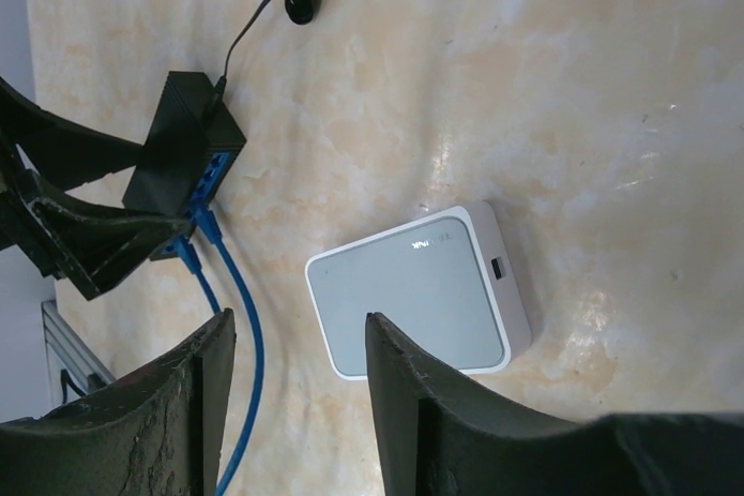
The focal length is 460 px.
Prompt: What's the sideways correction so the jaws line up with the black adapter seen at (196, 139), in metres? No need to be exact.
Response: 0.07 m left

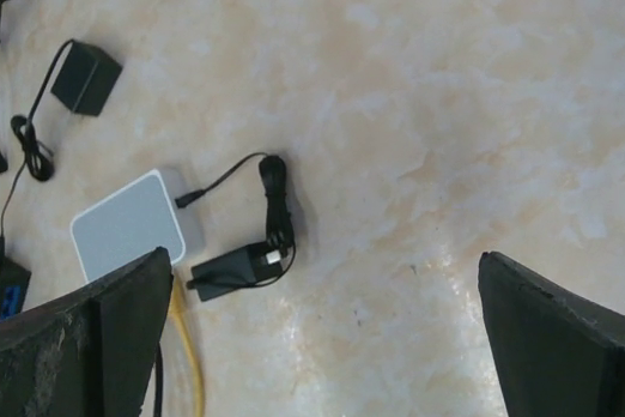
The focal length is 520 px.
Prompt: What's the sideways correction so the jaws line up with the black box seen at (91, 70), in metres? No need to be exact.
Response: 0.18 m left

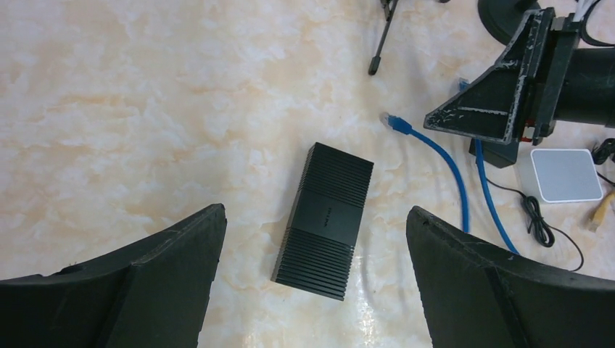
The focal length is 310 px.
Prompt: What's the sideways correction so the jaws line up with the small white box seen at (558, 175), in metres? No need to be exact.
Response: 0.31 m right

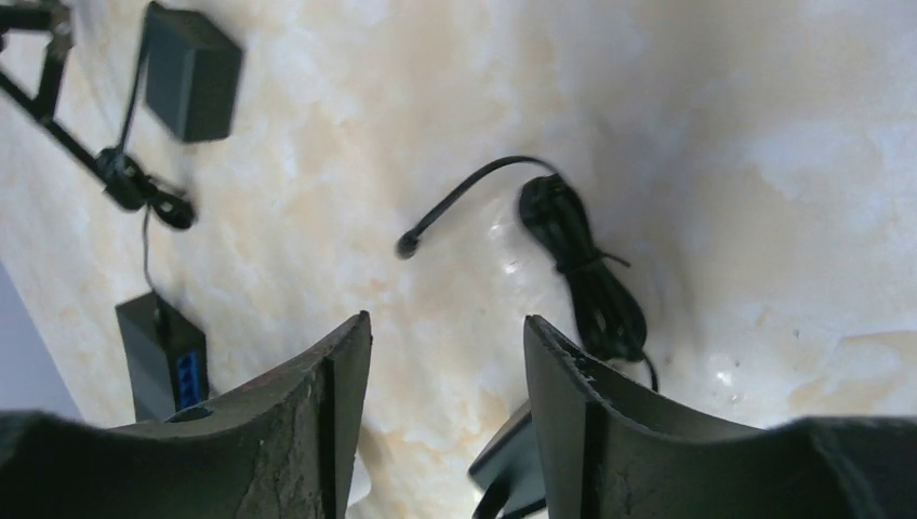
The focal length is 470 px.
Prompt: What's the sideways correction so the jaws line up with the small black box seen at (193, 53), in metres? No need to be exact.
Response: 0.11 m left

